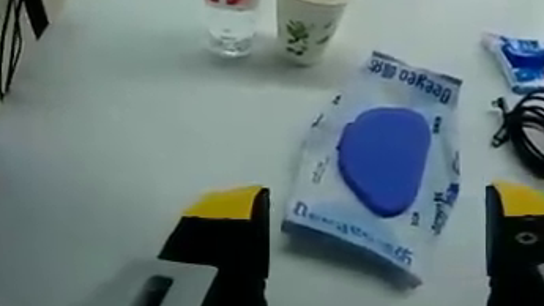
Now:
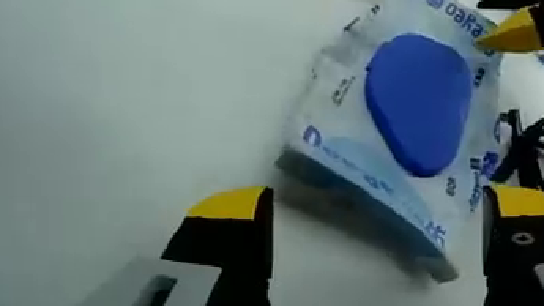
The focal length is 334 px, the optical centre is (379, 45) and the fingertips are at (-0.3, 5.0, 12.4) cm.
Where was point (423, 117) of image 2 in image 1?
[388, 171]
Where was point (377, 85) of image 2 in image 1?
[346, 159]
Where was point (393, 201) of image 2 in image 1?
[366, 240]
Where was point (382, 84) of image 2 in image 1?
[350, 157]
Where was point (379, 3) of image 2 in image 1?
[340, 93]
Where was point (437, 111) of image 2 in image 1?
[400, 162]
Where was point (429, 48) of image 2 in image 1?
[388, 115]
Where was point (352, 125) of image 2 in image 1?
[330, 192]
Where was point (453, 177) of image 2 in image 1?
[417, 211]
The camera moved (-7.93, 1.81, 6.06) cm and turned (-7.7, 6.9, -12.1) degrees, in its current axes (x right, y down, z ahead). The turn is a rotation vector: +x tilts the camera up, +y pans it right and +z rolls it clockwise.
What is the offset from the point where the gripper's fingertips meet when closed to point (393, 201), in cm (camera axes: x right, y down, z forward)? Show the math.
Same point in image 1: (366, 240)
Lens distortion: too large to triangulate
Estimated depth ~ 13.4 cm
Right of the camera ~ 0.6 cm
Down from the camera ~ 6.8 cm
Offset = (right, down, depth) - fingertips = (0.6, 6.8, 13.4) - (-0.3, 5.0, 12.4) = (0.9, 1.8, 1.0) cm
Between the fingers? maybe
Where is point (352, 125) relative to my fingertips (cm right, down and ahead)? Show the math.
Same point in image 1: (330, 192)
Lens distortion: too large to triangulate
Estimated depth ~ 15.9 cm
Right of the camera = (x - centre x) * depth / focal length = (352 - 379) * 15.9 / 334 = -1.3 cm
Down from the camera = (y - centre y) * depth / focal length = (125 - 45) * 15.9 / 334 = 3.8 cm
Offset = (right, down, depth) - fingertips = (-1.3, 3.8, 15.9) - (-0.3, 5.0, 12.4) = (-1.0, -1.2, 3.5) cm
Between the fingers? no
